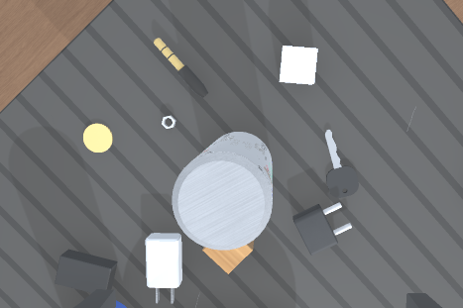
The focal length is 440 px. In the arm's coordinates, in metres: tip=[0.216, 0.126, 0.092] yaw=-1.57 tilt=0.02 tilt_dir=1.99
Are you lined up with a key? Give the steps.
Key: pixel (339, 173)
Spot straight below the gripper: (264, 227)
Gap right in the image ≈ 0.059 m
Gap up in the image ≈ 0.008 m
Image right, in the arm's axes = (cos(yaw), sin(yaw)) = (cos(-1.57), sin(-1.57)) = (0.001, -1.000)
Image up, in the arm's axes = (-sin(yaw), cos(yaw)) = (1.000, 0.001)
Move = gap right * image right + gap up * image up = 0.059 * (0.001, -1.000) + 0.008 * (1.000, 0.001) = (0.008, -0.059) m
New position = tip + move = (0.216, 0.126) + (0.008, -0.059) = (0.224, 0.067) m
Length of the move = sqrt(0.008^2 + (-0.059)^2) = 0.060 m
Lined up (within 0.02 m)? 0.060 >= 0.02, so no
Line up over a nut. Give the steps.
Nut: pixel (164, 122)
Spot straight below the gripper: (264, 227)
Gap right in the image ≈ -0.083 m
Gap up in the image ≈ 0.047 m
Image right, in the arm's axes = (cos(yaw), sin(yaw)) = (cos(-1.57), sin(-1.57)) = (0.001, -1.000)
Image up, in the arm's axes = (-sin(yaw), cos(yaw)) = (1.000, 0.001)
Move = gap right * image right + gap up * image up = -0.083 * (0.001, -1.000) + 0.047 * (1.000, 0.001) = (0.047, 0.083) m
New position = tip + move = (0.216, 0.126) + (0.047, 0.083) = (0.263, 0.209) m
Length of the move = sqrt(0.047^2 + 0.083^2) = 0.095 m
Lined up to begin with (within 0.02 m)? 0.095 >= 0.02, so no
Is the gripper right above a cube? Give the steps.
Cube: pixel (297, 64)
Spot straight below the gripper: (264, 227)
Gap right in the image ≈ 0.022 m
Gap up in the image ≈ 0.092 m
Image right, in the arm's axes = (cos(yaw), sin(yaw)) = (cos(-1.57), sin(-1.57)) = (0.001, -1.000)
Image up, in the arm's axes = (-sin(yaw), cos(yaw)) = (1.000, 0.001)
Move = gap right * image right + gap up * image up = 0.022 * (0.001, -1.000) + 0.092 * (1.000, 0.001) = (0.092, -0.022) m
New position = tip + move = (0.216, 0.126) + (0.092, -0.022) = (0.308, 0.104) m
Length of the move = sqrt(0.092^2 + (-0.022)^2) = 0.095 m
Lined up (within 0.02 m)? 0.095 >= 0.02, so no
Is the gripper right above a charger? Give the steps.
Charger: pixel (317, 228)
Spot straight below the gripper: (264, 227)
Gap right in the image ≈ 0.041 m
Gap up in the image ≈ -0.034 m
Image right, in the arm's axes = (cos(yaw), sin(yaw)) = (cos(-1.57), sin(-1.57)) = (0.001, -1.000)
Image up, in the arm's axes = (-sin(yaw), cos(yaw)) = (1.000, 0.001)
Move = gap right * image right + gap up * image up = 0.041 * (0.001, -1.000) + (-0.034) * (1.000, 0.001) = (-0.034, -0.041) m
New position = tip + move = (0.216, 0.126) + (-0.034, -0.041) = (0.182, 0.085) m
Length of the move = sqrt((-0.034)^2 + (-0.041)^2) = 0.053 m
Lined up (within 0.02 m)? 0.053 >= 0.02, so no
